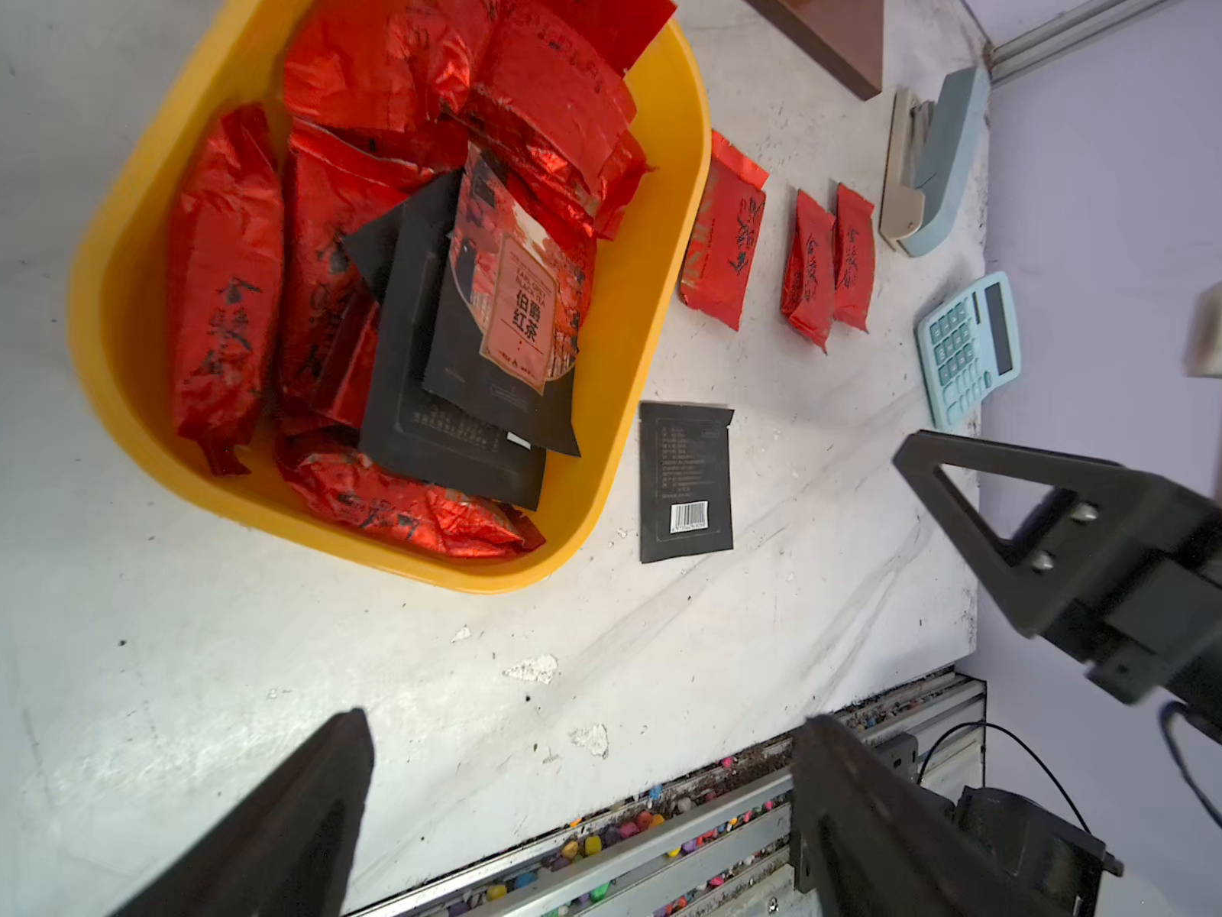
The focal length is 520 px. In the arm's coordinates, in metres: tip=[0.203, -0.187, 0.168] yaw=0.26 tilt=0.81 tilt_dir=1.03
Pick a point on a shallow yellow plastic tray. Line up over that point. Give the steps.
Shallow yellow plastic tray: at (232, 71)
Where the gripper would land: (371, 601)
Error right in the image: about -0.055 m
Error up in the image: about 0.149 m
Image right, in the arm's axes = (cos(yaw), sin(yaw)) = (cos(0.26), sin(0.26)) = (0.966, 0.257)
Image up, in the arm's axes = (-sin(yaw), cos(yaw)) = (-0.257, 0.966)
Move = error right * image right + error up * image up = -0.055 * (0.966, 0.257) + 0.149 * (-0.257, 0.966) = (-0.091, 0.130) m
Goal = tip + move = (0.203, -0.187) + (-0.091, 0.130) = (0.112, -0.057) m
Distance to move = sqrt((-0.091)^2 + 0.130^2) = 0.159 m
Lined up before moving (within 0.02 m)? 0.159 >= 0.02, so no
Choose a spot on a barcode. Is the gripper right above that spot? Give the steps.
Barcode: at (690, 513)
Where the gripper would land: (371, 601)
Error right in the image: about 0.187 m
Error up in the image: about 0.028 m
Image right, in the arm's axes = (cos(yaw), sin(yaw)) = (cos(0.26), sin(0.26)) = (0.966, 0.257)
Image up, in the arm's axes = (-sin(yaw), cos(yaw)) = (-0.257, 0.966)
Move = error right * image right + error up * image up = 0.187 * (0.966, 0.257) + 0.028 * (-0.257, 0.966) = (0.173, 0.075) m
Goal = tip + move = (0.203, -0.187) + (0.173, 0.075) = (0.376, -0.112) m
Distance to move = sqrt(0.173^2 + 0.075^2) = 0.189 m
Lined up (within 0.02 m)? 0.189 >= 0.02, so no
